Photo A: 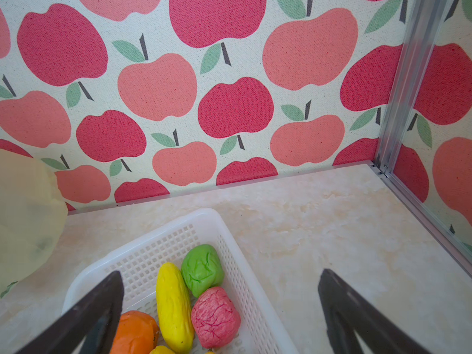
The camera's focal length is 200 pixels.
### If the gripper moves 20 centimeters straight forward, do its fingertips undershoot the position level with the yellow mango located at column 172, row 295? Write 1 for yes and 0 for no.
0

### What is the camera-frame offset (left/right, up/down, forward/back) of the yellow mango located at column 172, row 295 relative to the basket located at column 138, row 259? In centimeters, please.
7 centimeters to the right, then 3 centimeters down, then 5 centimeters back.

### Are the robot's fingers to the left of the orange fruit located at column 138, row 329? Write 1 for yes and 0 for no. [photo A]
0

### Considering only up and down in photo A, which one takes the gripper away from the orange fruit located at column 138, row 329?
Up.

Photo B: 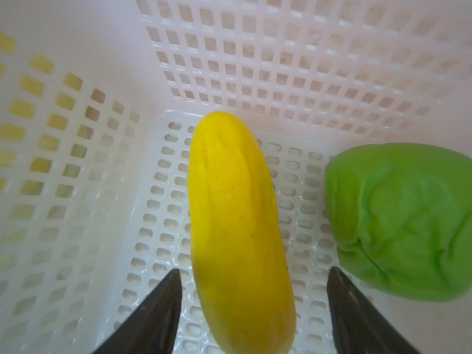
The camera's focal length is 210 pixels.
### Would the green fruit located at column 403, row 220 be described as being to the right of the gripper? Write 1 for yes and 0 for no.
1

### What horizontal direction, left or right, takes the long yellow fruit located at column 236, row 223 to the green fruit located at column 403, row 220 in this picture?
Right.

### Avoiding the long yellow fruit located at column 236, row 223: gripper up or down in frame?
Down.

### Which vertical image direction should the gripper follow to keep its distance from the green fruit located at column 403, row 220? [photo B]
Down.

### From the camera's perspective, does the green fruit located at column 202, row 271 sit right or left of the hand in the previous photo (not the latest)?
Left.

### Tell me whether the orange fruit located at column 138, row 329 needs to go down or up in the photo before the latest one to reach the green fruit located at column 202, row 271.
Up.

